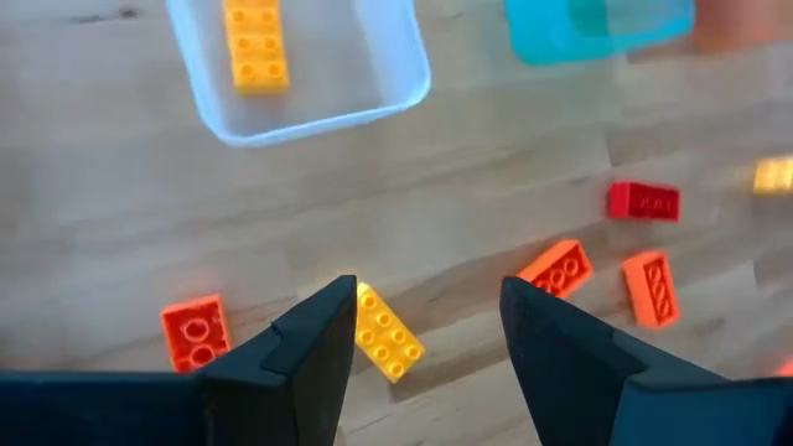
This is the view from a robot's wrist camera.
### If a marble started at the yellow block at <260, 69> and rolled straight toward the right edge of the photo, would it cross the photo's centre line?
yes

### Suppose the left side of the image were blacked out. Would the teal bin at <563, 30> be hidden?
no

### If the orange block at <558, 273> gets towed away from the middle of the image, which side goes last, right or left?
left

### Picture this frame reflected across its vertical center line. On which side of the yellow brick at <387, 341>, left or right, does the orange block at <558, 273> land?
left

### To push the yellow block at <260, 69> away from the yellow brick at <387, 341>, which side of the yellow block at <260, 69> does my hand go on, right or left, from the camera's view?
right

